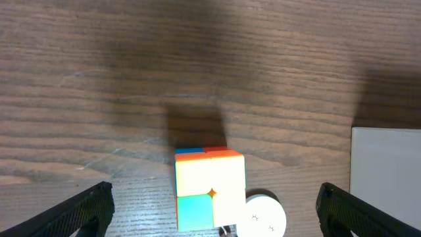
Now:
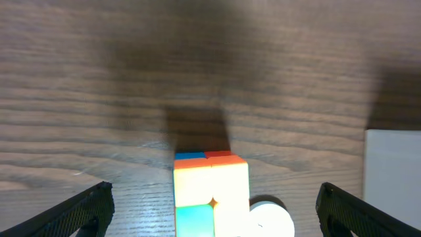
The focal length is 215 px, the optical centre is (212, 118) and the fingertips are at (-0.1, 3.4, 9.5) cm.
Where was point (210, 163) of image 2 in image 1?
[210, 156]
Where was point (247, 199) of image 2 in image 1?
[244, 190]
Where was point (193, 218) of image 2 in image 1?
[193, 207]
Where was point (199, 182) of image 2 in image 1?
[199, 173]
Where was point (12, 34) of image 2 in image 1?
[18, 33]
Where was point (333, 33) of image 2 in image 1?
[322, 37]
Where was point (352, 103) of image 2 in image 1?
[340, 103]
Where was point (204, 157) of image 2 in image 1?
[203, 152]
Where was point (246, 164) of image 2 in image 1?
[242, 157]
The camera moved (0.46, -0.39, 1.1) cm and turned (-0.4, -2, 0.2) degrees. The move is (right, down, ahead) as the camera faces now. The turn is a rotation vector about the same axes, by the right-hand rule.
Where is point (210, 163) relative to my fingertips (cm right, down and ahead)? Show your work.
In image 1: (210, 156)
Lens distortion: small
Corrected for the turn = (210, 156) rotated by (0.4, 2, -0.2) degrees = (218, 154)
Disparity in y = 154 - 163 = -9 px, too small to triangulate
Estimated depth: about 14.3 cm
Right of the camera = (x - centre x) * depth / focal length = (210 - 212) * 14.3 / 215 = -0.1 cm
Down from the camera = (y - centre y) * depth / focal length = (163 - 118) * 14.3 / 215 = 3.0 cm
Offset = (right, down, depth) - fingertips = (-0.1, 3.0, 14.3) - (-0.1, 3.4, 9.5) = (0.0, -0.4, 4.8) cm
Between the fingers? no
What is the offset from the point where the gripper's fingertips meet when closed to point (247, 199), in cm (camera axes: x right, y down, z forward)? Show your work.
In image 1: (244, 190)
Lens distortion: small, but the parallax is too slight for a reliable depth
Estimated depth: about 14.1 cm
Right of the camera = (x - centre x) * depth / focal length = (247 - 212) * 14.1 / 215 = 2.3 cm
Down from the camera = (y - centre y) * depth / focal length = (199 - 118) * 14.1 / 215 = 5.3 cm
Offset = (right, down, depth) - fingertips = (2.3, 5.3, 14.1) - (-0.1, 3.4, 9.5) = (2.4, 1.9, 4.6) cm
Between the fingers? no
